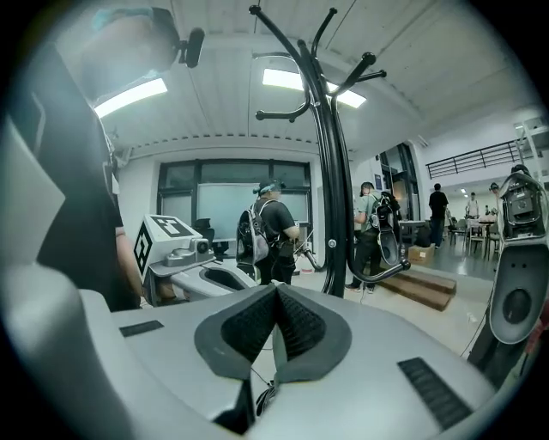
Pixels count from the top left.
Which is further off, point (188, 210) or the coat rack at pixel (330, 171)?
A. the coat rack at pixel (330, 171)
B. point (188, 210)
Answer: B
What's the distance from my viewpoint to point (314, 132)?
A. 4.80 m
B. 2.25 m
C. 10.27 m
Answer: B
closer one? point (258, 324) / point (298, 183)
A. point (258, 324)
B. point (298, 183)
Answer: A
Can you tell how far point (178, 172) is from the camera?
A. 1.55 m
B. 2.47 m
Answer: B
